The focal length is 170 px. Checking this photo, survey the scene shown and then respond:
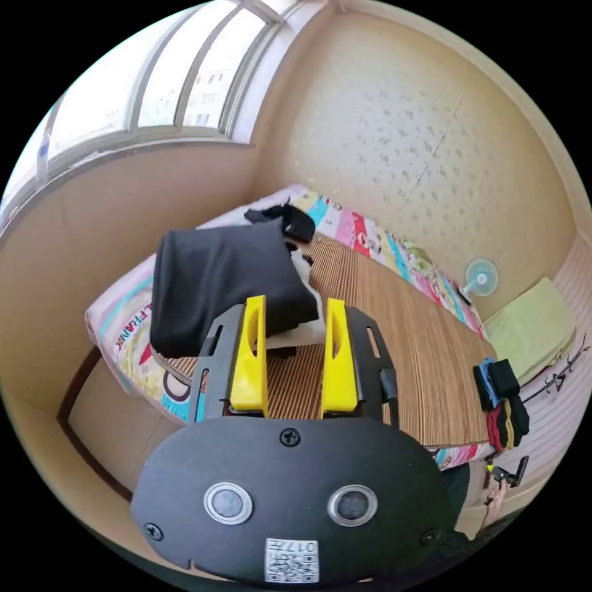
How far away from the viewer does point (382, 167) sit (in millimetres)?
1047

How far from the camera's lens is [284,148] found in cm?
116.6

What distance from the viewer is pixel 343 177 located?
47.23 inches

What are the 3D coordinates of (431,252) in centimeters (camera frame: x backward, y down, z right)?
(-128.7, -45.3, 120.8)

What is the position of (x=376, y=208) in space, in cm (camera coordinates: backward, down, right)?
(-125.9, -79.1, 64.6)

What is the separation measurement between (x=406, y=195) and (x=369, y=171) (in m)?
0.365

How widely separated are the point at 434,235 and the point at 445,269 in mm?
372

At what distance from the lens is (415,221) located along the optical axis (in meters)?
1.196

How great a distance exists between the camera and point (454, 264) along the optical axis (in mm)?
1248

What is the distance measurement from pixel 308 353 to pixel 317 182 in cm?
146.8

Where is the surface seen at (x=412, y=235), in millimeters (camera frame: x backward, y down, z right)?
(-1272, -580, 993)

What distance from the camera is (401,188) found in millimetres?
1092

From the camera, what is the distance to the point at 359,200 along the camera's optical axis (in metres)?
1.272

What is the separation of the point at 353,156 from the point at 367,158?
12.1 cm

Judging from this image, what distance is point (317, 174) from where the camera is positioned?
124.5 cm

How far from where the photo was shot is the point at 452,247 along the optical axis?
117.5cm
